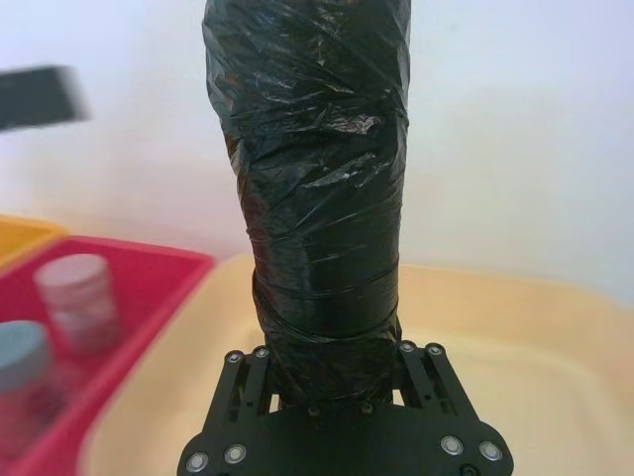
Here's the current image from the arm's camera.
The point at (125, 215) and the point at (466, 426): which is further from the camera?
the point at (125, 215)
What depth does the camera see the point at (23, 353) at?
Estimated at 24.5 cm.
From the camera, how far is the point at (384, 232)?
Looks like 11.1 cm.
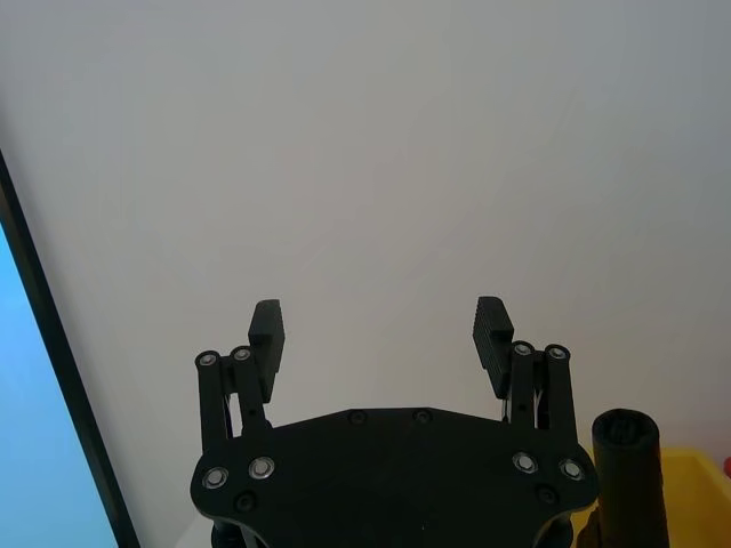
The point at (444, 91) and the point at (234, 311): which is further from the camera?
the point at (234, 311)
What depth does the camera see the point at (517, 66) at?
Estimated at 39.4 cm.
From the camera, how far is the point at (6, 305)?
Looks like 46.3 cm.
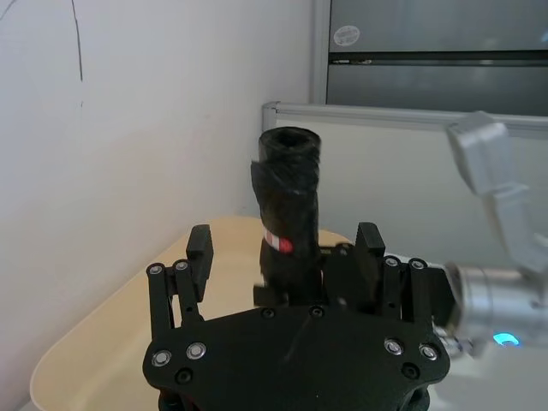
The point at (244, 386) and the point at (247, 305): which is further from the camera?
the point at (247, 305)
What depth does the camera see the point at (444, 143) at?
Estimated at 63.8 cm.
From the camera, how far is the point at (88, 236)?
Looks like 39.7 cm.
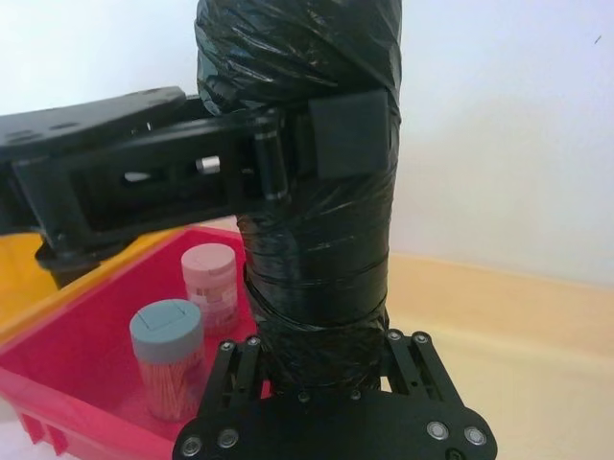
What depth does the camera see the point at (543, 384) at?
Estimated at 33.3 cm.
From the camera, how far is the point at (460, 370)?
Looks like 34.9 cm.
